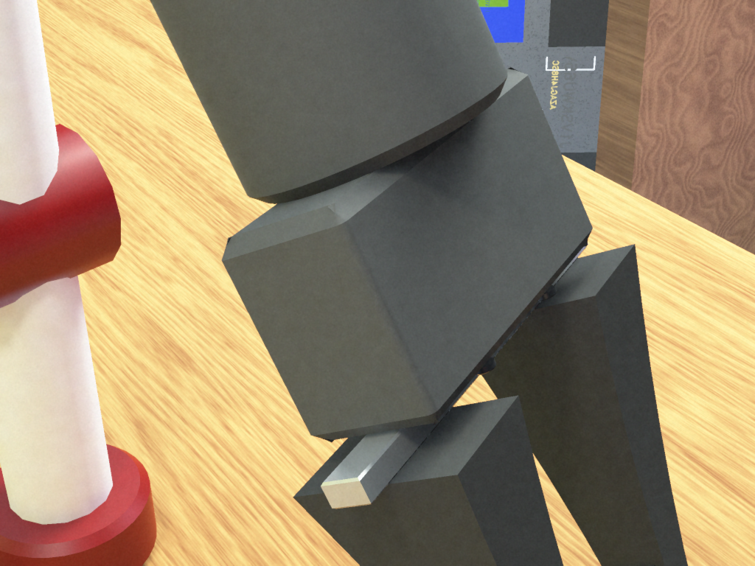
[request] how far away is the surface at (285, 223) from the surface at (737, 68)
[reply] 162.9 cm
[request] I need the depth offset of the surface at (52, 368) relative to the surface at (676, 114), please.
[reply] -121.8 cm
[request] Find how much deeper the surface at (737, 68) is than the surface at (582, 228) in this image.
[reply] 145.3 cm
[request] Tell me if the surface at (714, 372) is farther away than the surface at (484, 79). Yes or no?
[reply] yes
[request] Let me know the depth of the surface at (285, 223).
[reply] 23.1 cm
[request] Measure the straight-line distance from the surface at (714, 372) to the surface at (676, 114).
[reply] 109.7 cm
